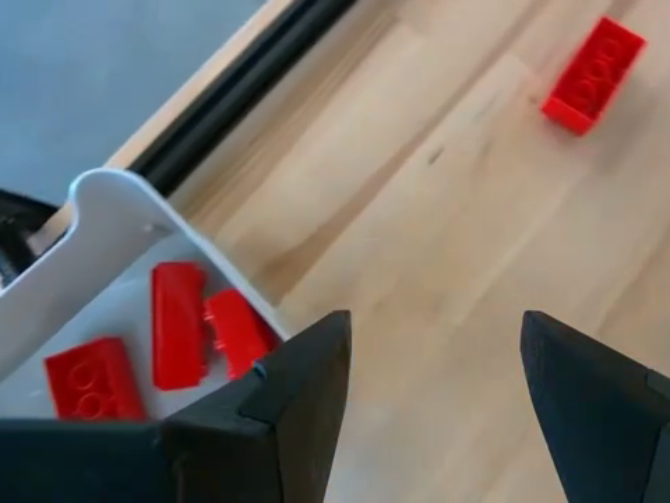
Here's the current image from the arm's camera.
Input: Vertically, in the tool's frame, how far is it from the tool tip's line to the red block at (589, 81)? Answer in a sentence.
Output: In the gripper's frame, the red block at (589, 81) sits relative to its pointing line, up or down, at 61 millimetres up.
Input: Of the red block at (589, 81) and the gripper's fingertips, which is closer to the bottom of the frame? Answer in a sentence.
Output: The gripper's fingertips are closer to the bottom edge than the red block at (589, 81).
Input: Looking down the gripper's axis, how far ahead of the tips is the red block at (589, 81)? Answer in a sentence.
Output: The approach depth from the fingertips to the red block at (589, 81) is about 189 millimetres.
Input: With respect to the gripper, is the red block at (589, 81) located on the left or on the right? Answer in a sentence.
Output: The side of the gripper that the red block at (589, 81) is on is the right.
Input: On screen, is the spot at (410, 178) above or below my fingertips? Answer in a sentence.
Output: The spot at (410, 178) appears above the fingertips in the photo.
